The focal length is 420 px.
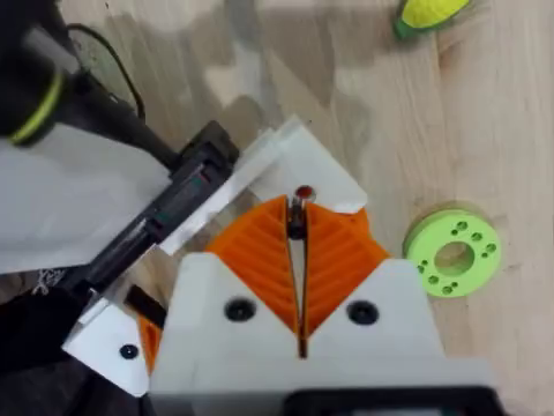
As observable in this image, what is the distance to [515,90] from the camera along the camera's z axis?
359 millimetres

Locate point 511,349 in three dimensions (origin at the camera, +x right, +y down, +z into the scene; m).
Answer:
(0.260, 0.157, 0.462)

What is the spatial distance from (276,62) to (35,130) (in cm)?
28.4

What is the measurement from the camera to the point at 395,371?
0.099 m

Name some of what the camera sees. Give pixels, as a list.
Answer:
- small screw [302,193]
- yellow vegetable [429,14]

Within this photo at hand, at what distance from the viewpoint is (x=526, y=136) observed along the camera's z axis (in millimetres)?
374

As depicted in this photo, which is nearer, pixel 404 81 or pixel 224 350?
pixel 224 350

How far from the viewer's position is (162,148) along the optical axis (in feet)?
0.687

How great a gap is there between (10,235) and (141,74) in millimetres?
253

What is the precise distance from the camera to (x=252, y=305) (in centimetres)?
12.2

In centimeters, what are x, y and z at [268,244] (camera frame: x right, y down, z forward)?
(-0.3, 1.3, 15.1)

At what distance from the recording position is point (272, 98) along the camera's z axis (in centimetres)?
36.2

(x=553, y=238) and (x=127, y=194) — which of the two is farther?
(x=553, y=238)

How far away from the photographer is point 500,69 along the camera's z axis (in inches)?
13.89

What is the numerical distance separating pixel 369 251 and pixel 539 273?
373 millimetres

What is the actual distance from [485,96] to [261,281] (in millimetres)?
318

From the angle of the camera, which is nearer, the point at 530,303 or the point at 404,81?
the point at 404,81

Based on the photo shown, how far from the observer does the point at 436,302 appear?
43.9 cm
